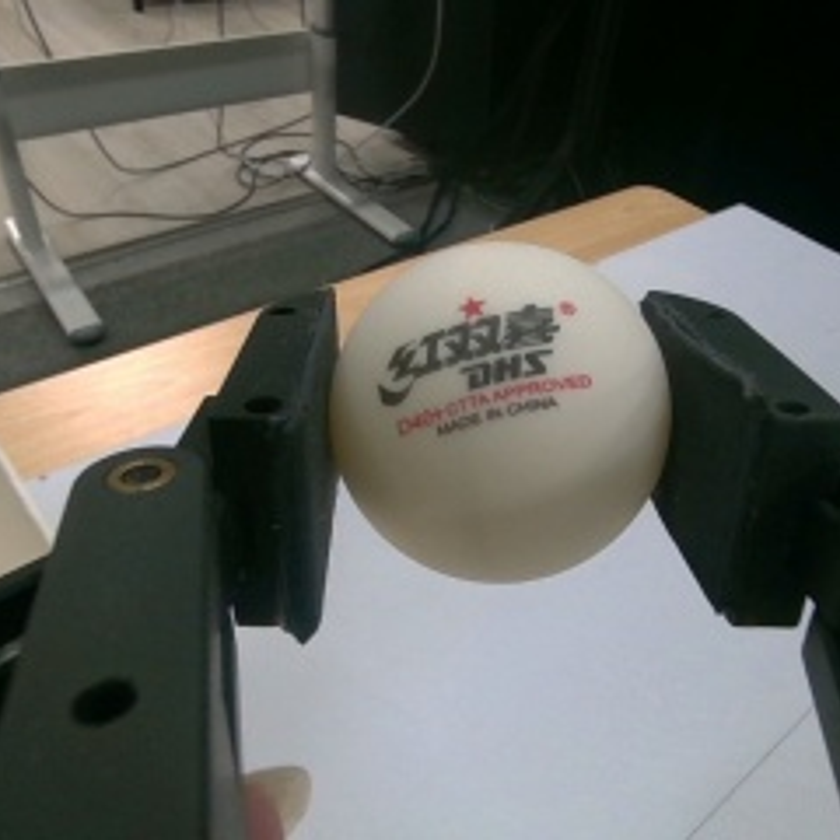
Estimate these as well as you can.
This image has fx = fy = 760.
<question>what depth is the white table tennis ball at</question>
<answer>Approx. 3.6 inches.</answer>
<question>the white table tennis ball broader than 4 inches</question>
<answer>No.</answer>
